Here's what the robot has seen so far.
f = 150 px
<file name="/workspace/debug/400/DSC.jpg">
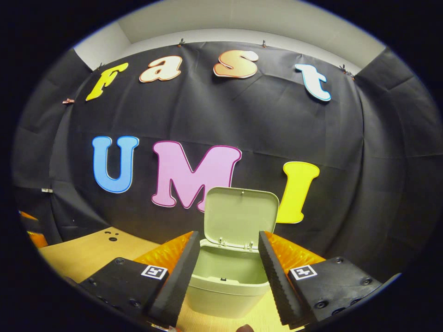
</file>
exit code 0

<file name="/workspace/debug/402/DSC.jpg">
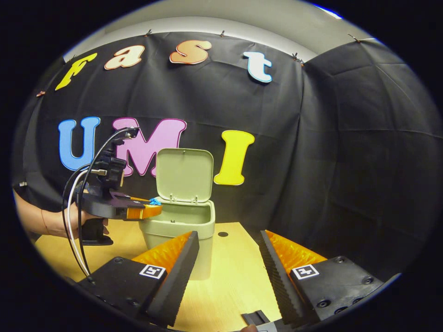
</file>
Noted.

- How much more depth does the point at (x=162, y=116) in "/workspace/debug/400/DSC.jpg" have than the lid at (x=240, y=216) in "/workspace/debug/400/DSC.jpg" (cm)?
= 19.2
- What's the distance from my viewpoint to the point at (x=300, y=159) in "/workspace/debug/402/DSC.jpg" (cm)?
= 68.4
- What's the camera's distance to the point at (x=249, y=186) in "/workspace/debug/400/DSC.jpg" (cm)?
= 53.0
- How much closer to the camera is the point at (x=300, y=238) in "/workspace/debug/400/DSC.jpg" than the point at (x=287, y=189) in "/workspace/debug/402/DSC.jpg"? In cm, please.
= 20.2
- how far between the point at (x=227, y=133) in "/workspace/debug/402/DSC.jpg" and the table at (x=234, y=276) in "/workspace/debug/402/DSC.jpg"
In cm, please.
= 64.2
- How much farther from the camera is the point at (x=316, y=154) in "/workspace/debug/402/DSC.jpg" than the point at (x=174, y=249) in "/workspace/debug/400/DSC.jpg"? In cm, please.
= 51.6
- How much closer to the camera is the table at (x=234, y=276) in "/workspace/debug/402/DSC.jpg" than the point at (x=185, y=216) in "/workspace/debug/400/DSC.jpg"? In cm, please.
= 22.1
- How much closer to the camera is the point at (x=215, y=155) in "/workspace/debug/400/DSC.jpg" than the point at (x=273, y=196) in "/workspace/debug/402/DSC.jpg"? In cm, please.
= 25.2
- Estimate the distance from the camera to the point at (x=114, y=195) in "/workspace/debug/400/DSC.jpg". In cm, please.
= 58.3
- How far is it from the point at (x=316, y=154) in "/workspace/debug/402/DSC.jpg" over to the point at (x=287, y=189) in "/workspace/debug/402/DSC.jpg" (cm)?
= 26.9
